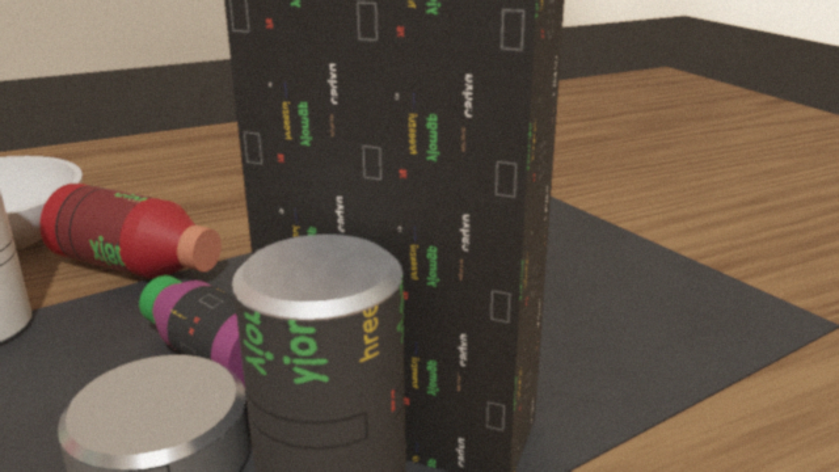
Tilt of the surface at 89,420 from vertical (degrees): 90
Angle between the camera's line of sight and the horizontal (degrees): 25
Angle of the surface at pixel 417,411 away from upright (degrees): 0
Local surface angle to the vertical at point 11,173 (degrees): 19
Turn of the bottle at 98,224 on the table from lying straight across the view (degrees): 25
